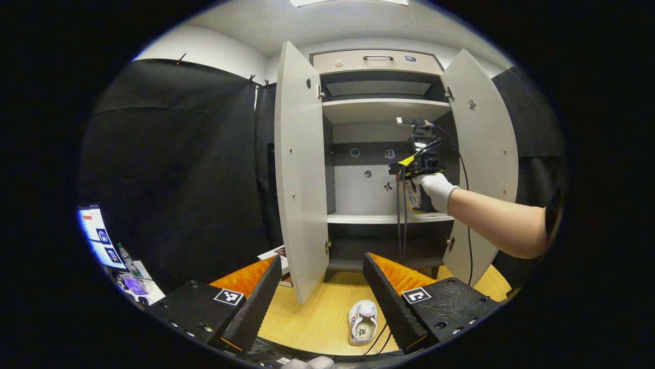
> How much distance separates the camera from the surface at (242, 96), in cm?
77.6 cm
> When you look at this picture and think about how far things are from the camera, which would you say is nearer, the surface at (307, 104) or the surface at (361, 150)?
the surface at (307, 104)
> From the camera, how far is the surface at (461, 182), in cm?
37.3 cm
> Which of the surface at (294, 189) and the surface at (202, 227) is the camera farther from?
the surface at (202, 227)
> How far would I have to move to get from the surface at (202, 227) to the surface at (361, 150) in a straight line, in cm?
87.3 cm
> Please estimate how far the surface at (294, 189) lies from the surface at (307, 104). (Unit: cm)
22.8 cm
